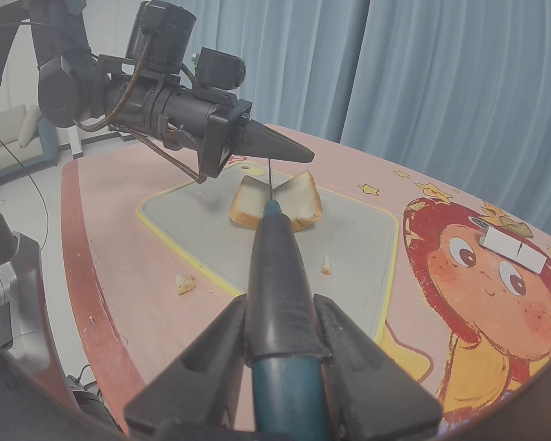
Point to a slice, then give the depth in cm. (Use "can't see it" if it's out of view.)

(x=298, y=198), 20.3 centimeters

